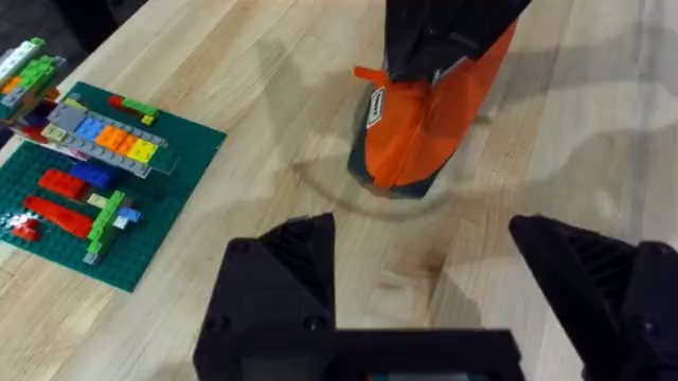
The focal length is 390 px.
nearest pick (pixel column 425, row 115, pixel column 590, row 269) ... pixel column 590, row 269
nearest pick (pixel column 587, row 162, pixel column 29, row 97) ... pixel column 29, row 97
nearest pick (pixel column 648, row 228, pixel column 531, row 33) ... pixel column 648, row 228
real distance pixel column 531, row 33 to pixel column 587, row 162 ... 179 mm
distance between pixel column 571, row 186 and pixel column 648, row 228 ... 76 mm
